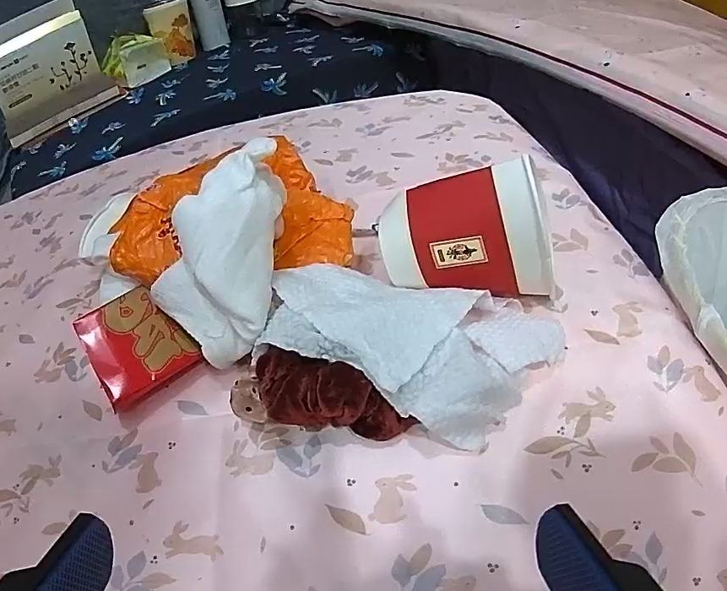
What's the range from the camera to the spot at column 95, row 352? 9.5in from the camera.
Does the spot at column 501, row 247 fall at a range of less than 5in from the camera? Nope.
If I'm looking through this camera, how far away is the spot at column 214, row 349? About 9.6in from the camera.
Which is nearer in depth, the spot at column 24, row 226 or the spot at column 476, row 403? The spot at column 476, row 403 is the nearer one.
